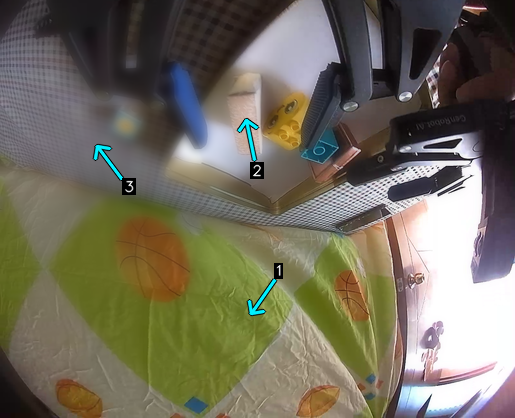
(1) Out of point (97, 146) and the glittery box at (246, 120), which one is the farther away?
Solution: Point (97, 146) is the more distant one.
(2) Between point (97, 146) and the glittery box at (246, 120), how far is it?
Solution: I get 10.2 in.
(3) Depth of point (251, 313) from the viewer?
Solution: Point (251, 313) sits about 13.5 in away.
